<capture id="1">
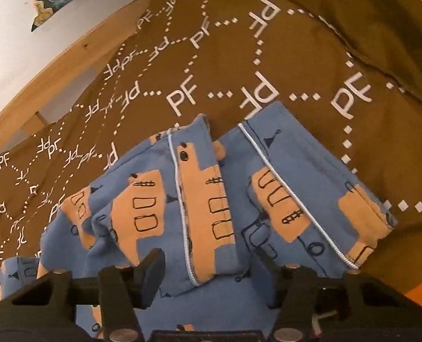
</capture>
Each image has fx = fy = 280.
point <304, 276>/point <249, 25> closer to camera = point <304, 276>
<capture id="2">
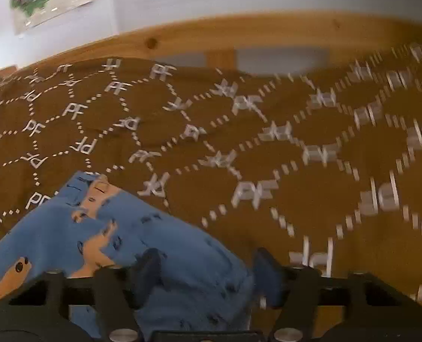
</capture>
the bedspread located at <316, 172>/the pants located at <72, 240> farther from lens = bedspread
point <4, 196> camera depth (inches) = 10.6
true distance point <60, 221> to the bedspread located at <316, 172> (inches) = 8.0
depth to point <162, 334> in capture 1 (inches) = 2.1
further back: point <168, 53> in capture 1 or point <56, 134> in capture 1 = point <56, 134> in capture 1
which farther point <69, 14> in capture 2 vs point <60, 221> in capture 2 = point <69, 14> in capture 2
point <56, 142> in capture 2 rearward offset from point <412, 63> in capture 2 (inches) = 3.5
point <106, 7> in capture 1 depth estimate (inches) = 17.7
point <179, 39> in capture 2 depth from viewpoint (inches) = 15.8
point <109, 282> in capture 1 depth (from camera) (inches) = 3.1
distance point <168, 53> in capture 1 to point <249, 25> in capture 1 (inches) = 4.1
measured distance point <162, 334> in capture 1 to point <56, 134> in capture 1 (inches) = 18.2
